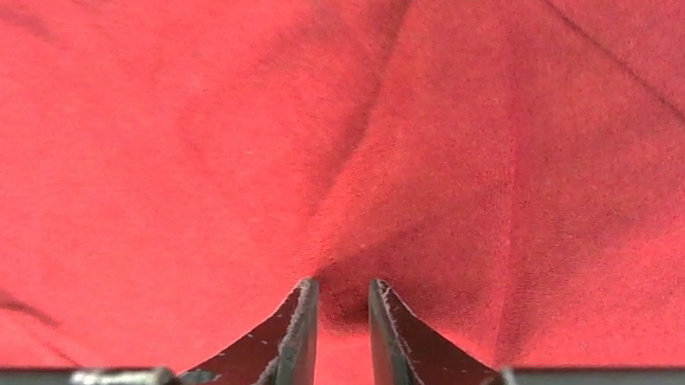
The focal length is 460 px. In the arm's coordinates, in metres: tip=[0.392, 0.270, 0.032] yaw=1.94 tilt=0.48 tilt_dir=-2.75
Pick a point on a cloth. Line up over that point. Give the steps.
Cloth: at (475, 123)
Going straight down, the gripper lands at: (343, 260)
Offset right in the image: about 0.043 m
Offset up in the image: about 0.049 m
Image right, in the arm's axes = (cos(yaw), sin(yaw)) = (cos(1.94), sin(1.94)) = (-0.361, 0.933)
Image up, in the arm's axes = (-sin(yaw), cos(yaw)) = (-0.933, -0.361)
Move = offset right * image right + offset up * image up = 0.043 * (-0.361, 0.933) + 0.049 * (-0.933, -0.361) = (-0.061, 0.022) m
New position = tip + move = (0.392, 0.270) + (-0.061, 0.022) = (0.331, 0.292) m
Distance to move = sqrt((-0.061)^2 + 0.022^2) = 0.065 m
Lined up to begin with (within 0.02 m)? 0.065 >= 0.02, so no
